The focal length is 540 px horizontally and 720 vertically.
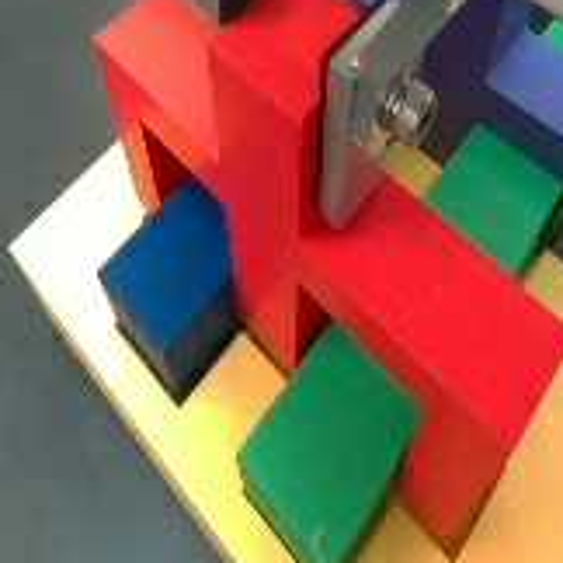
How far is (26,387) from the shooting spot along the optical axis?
0.263 meters

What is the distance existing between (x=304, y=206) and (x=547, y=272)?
127mm

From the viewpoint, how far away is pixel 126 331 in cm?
21.5

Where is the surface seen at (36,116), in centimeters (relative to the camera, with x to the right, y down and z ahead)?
(-15.6, -7.9, 33.6)

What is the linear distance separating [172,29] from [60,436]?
154mm

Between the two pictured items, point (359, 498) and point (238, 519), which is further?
point (238, 519)

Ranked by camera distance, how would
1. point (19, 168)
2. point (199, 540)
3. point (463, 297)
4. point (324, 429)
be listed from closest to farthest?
point (463, 297), point (324, 429), point (199, 540), point (19, 168)

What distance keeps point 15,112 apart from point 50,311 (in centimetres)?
14.7

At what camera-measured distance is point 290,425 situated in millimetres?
168

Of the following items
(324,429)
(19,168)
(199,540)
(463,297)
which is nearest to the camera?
(463,297)

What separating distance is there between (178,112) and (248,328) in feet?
0.235

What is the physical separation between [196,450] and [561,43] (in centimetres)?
19.6

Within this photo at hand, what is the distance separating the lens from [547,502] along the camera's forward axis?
0.182m

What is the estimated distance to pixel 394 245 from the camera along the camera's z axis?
14.6 cm

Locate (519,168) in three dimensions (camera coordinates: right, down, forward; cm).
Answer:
(8.9, -3.2, 20.4)

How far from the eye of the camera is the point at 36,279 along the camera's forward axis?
0.734 ft

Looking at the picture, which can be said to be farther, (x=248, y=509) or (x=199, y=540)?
(x=199, y=540)

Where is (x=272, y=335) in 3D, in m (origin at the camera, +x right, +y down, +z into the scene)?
(-0.003, 0.014, 0.193)

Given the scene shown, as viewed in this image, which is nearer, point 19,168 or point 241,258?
point 241,258

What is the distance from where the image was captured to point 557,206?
20.6cm

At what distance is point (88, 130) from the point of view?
13.00 inches

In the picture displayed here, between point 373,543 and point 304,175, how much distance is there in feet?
0.324

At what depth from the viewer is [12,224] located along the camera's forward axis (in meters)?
0.304
